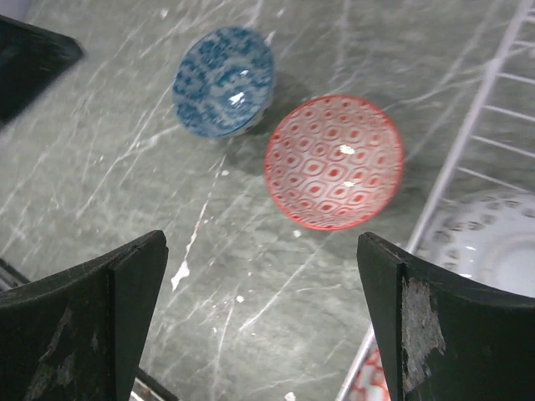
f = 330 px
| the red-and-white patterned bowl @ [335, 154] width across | 118 mm |
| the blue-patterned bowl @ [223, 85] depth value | 383 mm |
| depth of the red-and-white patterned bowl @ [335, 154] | 324 mm |
